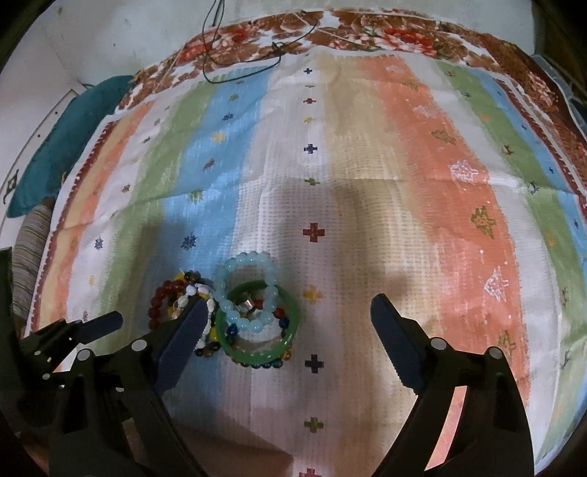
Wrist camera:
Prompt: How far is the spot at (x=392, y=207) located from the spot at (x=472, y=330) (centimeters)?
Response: Around 14.2 cm.

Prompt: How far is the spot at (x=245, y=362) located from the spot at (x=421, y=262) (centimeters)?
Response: Around 17.0 cm.

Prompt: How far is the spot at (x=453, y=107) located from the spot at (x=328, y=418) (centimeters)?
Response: Around 45.7 cm.

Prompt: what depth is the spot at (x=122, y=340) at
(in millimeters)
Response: Around 190 mm.

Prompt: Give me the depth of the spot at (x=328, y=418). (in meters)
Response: Around 0.136 m.

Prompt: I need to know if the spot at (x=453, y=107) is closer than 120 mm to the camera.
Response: No.

